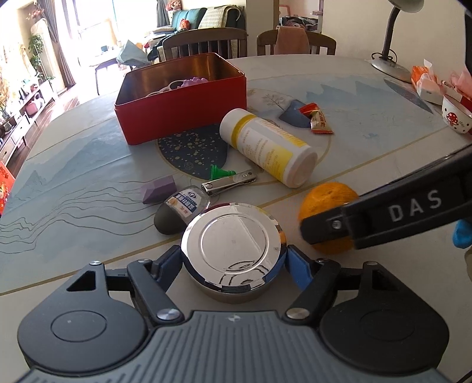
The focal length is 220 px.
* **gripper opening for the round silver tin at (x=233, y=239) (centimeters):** 7.0
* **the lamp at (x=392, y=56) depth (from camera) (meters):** 0.570
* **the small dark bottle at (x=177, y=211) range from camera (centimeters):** 18.7
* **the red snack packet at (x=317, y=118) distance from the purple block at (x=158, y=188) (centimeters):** 22.7
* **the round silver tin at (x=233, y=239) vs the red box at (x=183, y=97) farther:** red box
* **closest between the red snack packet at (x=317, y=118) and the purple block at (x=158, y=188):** purple block
